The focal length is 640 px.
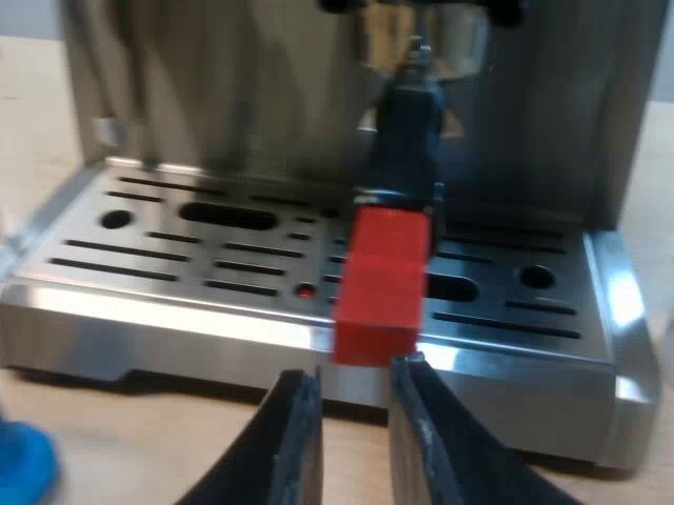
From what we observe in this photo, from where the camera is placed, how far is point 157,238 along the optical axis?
336 mm

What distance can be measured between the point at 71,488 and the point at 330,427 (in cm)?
11.9

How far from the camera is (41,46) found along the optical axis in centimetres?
68.3

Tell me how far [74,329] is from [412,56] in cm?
19.5

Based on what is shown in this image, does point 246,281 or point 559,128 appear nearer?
point 246,281

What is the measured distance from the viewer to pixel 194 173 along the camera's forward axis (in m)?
0.39

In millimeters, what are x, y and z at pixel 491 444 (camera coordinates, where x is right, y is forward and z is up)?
(18, 80, -22)

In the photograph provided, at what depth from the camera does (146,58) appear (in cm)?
35.0

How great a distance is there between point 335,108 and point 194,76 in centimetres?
7.9

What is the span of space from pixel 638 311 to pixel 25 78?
579mm

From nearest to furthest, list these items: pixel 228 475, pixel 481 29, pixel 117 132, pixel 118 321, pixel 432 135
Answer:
pixel 228 475, pixel 432 135, pixel 481 29, pixel 118 321, pixel 117 132

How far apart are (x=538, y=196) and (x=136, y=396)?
0.789 feet

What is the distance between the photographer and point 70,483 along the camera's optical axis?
0.29 metres

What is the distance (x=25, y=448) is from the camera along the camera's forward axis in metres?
0.28

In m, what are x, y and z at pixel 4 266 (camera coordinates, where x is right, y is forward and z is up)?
(-0.166, 0.316, -0.001)

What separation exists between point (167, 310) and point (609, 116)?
23.9 centimetres

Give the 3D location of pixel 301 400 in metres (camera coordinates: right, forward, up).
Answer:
(-0.007, 0.105, -0.022)

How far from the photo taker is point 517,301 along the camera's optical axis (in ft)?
1.01

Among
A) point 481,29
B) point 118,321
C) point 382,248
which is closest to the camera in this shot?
point 382,248

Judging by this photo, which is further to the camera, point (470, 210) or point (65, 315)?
point (470, 210)

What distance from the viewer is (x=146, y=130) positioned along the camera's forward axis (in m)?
0.38

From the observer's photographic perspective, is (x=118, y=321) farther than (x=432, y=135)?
Yes

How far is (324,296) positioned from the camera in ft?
1.00
